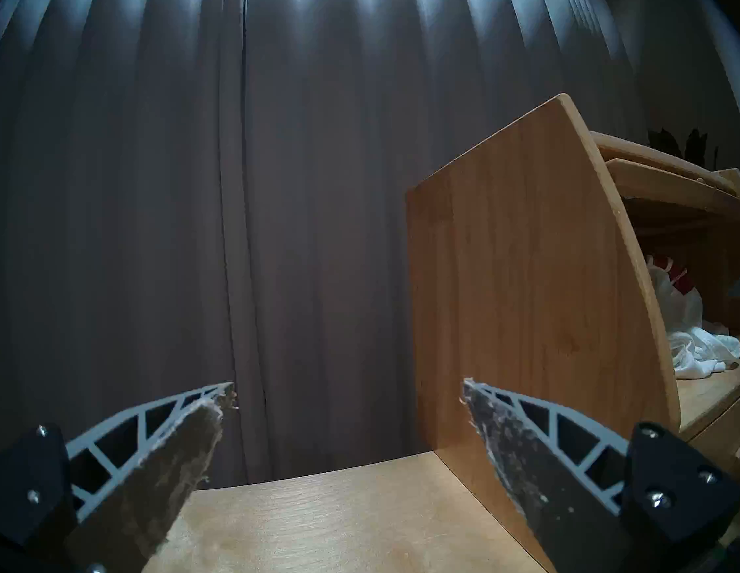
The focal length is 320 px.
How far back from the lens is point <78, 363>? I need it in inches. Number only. 30.1
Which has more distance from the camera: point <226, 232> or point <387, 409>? point <387, 409>
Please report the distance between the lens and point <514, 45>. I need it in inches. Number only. 46.1
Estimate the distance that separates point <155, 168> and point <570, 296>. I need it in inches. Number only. 40.1
